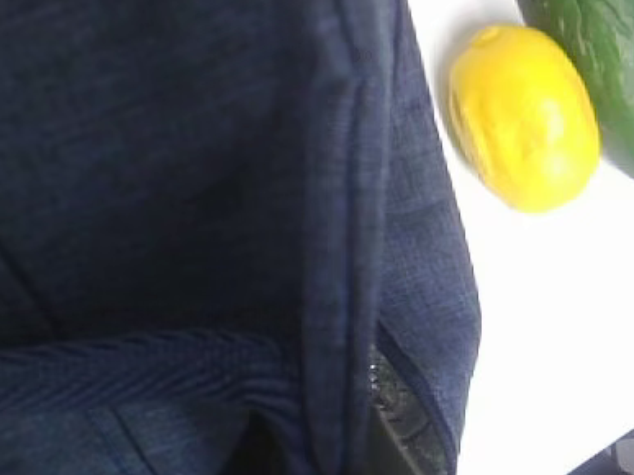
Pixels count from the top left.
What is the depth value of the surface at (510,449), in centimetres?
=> 34.4
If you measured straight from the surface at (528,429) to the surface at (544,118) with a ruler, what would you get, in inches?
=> 5.3
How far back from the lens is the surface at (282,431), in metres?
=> 0.108
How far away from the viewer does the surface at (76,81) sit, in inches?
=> 6.2
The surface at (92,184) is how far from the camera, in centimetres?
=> 16.0
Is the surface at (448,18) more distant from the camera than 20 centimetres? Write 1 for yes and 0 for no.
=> 1
